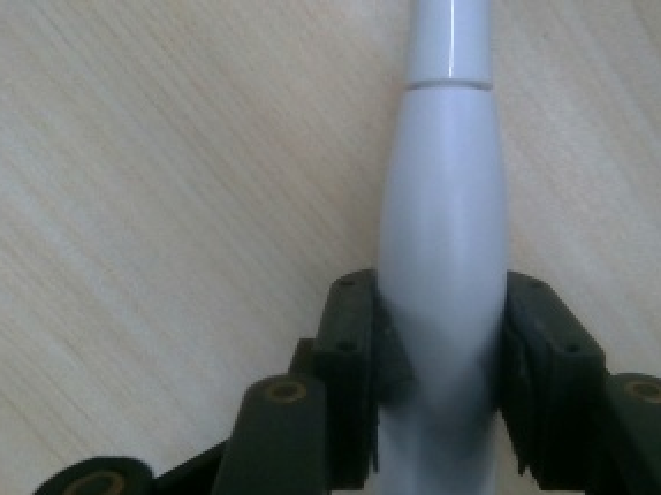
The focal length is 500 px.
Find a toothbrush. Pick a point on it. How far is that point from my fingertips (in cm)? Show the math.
Where the fingertips would meet: pixel (428, 305), depth ≈ 11.2 cm
Toothbrush: pixel (441, 268), depth ≈ 8.2 cm
Forward = object depth − fingertip depth = 8.2 − 11.2 = -3.0 cm
Right of the fingertips ≈ 0.0 cm
Down from the fingertips ≈ -0.8 cm
Total distance = √(forward² + right² + down²) = √((-3.0)² + 0.0² + (-0.8)²) = 3.1 cm
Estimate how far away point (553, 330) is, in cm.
7.7
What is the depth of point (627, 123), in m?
0.113
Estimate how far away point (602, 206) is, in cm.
11.6
